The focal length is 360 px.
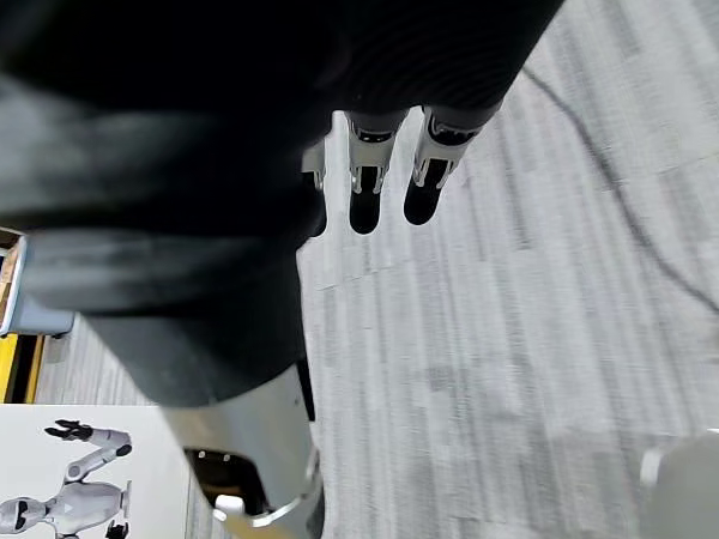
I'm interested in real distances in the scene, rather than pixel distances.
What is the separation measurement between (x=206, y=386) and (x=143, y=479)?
1.10 m

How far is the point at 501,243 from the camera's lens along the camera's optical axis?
0.59 m

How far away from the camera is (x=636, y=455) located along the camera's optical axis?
428 millimetres

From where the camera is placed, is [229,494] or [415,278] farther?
[415,278]

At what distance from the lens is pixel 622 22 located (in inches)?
22.11

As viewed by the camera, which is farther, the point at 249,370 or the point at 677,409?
the point at 677,409

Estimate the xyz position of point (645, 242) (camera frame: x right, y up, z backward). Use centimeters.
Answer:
(36.6, 3.4, -48.0)

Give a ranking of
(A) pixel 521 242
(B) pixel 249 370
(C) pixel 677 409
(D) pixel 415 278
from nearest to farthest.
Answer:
(B) pixel 249 370
(C) pixel 677 409
(A) pixel 521 242
(D) pixel 415 278

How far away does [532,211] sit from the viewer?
57.2cm

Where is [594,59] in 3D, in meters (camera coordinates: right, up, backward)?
(0.355, 0.317, -0.573)

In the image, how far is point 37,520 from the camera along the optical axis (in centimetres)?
69.1

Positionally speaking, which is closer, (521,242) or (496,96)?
(496,96)

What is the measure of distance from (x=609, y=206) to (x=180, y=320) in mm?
597

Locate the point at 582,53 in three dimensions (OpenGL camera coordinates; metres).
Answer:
(0.344, 0.334, -0.586)

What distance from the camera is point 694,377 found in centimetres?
41.6

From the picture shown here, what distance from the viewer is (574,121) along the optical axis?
568 mm

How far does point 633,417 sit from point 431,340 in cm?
28.2

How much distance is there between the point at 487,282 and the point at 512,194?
147mm

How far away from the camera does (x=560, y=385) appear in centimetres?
49.4

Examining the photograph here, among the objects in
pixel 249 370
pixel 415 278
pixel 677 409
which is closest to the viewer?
pixel 249 370

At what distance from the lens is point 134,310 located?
5.0cm

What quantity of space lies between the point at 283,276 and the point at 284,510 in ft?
0.20

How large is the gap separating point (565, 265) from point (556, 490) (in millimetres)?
302
